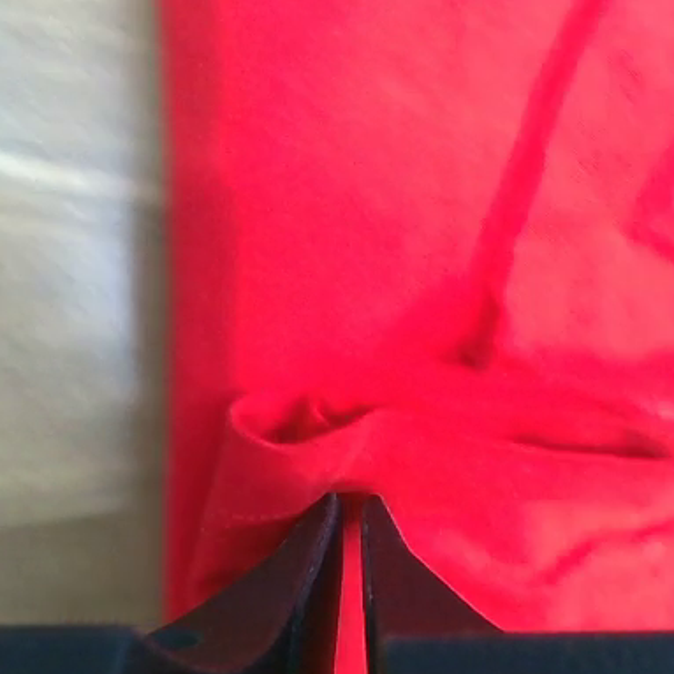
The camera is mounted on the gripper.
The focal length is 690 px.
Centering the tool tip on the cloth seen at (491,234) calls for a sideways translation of 0.033 meters to the right.
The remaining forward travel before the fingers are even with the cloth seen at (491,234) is 0.056 meters.
